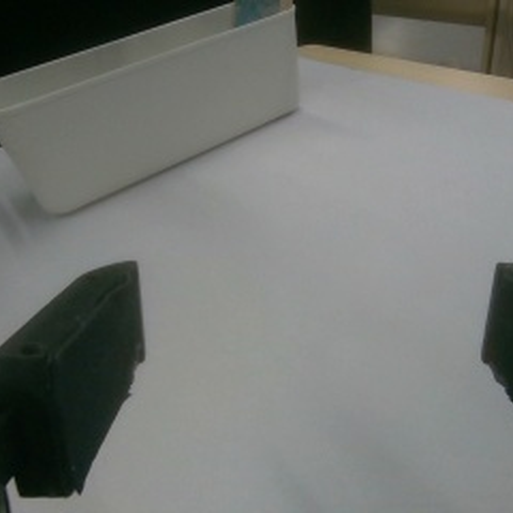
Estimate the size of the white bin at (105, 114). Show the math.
True span: about 25.5 cm
Edge pixels: (9, 153), (295, 57)
Apparent span = sqrt((295 - 9)^2 + (153 - 57)^2) = 302 px
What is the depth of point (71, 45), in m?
0.707
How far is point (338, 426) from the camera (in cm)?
20.2
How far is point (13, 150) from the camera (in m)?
0.341
